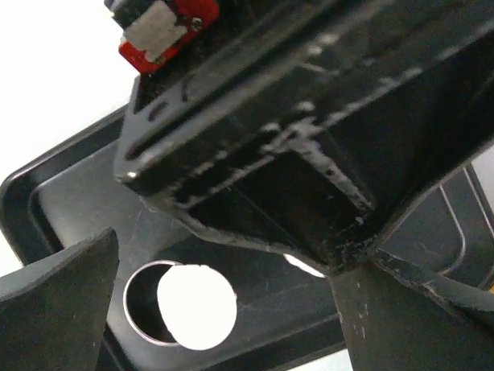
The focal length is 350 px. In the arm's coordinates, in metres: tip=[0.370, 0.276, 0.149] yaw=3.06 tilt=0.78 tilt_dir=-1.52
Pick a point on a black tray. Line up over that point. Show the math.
Black tray: at (63, 200)
Going straight down, the gripper lands at: (242, 197)
Error right in the image: about -0.156 m
Error up in the image: about -0.006 m
Image right, in the arm's axes = (cos(yaw), sin(yaw)) = (cos(3.06), sin(3.06)) = (-0.997, 0.082)
Image up, in the arm's axes = (-sin(yaw), cos(yaw)) = (-0.082, -0.997)
Move = error right * image right + error up * image up = -0.156 * (-0.997, 0.082) + (-0.006) * (-0.082, -0.997) = (0.156, -0.007) m
Target = tip + move = (0.370, 0.276) + (0.156, -0.007) = (0.526, 0.269) m
Length of the move = sqrt(0.156^2 + (-0.007)^2) = 0.156 m
Lined up already (within 0.02 m)? 0.156 >= 0.02, so no
